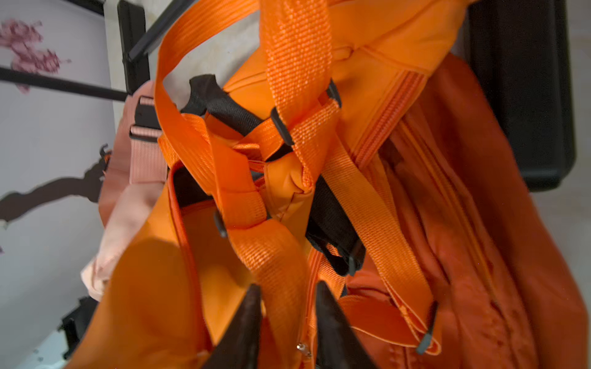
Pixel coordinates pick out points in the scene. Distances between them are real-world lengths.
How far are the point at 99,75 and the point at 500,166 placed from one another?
938mm

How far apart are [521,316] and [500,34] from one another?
14.3 cm

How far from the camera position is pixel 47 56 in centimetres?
56.7

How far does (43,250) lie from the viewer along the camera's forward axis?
0.547 meters

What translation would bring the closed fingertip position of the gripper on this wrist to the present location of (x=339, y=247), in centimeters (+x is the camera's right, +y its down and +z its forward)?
(3.5, -0.6, 4.7)

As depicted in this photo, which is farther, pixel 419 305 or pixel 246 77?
pixel 246 77

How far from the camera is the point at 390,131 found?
0.115 metres

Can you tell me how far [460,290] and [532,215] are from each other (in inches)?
2.12

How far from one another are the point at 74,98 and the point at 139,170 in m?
0.598

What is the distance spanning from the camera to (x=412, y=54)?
3.88 inches

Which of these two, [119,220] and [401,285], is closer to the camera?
[401,285]

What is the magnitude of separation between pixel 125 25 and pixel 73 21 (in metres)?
0.362

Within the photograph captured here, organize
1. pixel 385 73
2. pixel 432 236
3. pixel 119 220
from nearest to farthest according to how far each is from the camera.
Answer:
pixel 385 73 < pixel 432 236 < pixel 119 220

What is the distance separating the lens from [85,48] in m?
0.626

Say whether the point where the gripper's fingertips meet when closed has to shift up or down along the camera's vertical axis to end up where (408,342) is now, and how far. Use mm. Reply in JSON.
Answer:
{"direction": "down", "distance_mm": 44}

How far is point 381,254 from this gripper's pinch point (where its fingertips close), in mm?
63

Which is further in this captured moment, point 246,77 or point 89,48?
point 89,48

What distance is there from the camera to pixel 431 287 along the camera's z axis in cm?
13.4

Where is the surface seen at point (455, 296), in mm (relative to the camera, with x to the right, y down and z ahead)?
(103, 69, 127)

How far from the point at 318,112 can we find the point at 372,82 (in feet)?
0.127

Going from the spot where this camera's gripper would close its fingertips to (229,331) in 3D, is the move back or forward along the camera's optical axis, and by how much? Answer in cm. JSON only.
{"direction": "back", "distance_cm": 2.6}

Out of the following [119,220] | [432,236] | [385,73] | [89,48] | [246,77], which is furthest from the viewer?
[89,48]

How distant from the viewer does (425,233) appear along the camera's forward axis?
0.438 ft

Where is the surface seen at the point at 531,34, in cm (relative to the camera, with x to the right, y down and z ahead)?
(12.6, -6.8, 10.6)

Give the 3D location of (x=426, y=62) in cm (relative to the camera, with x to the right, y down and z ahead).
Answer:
(6.6, -5.1, 9.7)

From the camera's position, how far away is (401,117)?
112 mm

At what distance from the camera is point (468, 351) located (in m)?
0.128
